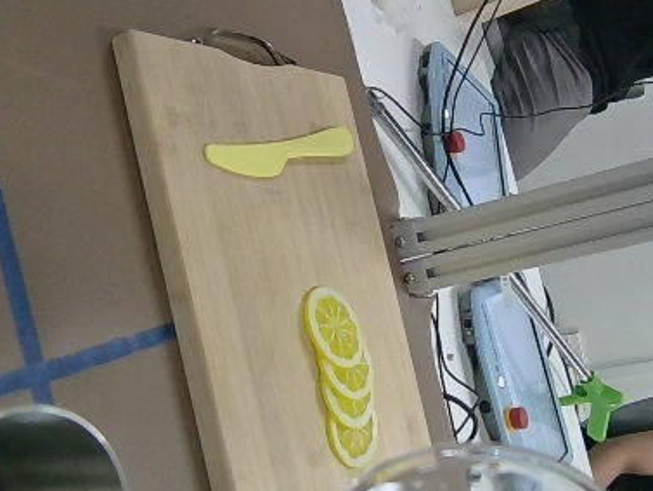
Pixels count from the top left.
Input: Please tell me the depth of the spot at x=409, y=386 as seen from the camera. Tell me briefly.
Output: Around 25.0 in.
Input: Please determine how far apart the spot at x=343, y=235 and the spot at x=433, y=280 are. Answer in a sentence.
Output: It comes to 4.5 in.
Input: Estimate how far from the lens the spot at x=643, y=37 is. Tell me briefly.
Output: 59.7 in.
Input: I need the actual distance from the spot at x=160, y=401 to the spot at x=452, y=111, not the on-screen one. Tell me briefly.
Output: 28.0 in
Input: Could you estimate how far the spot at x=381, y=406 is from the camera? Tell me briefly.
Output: Maybe 23.4 in.
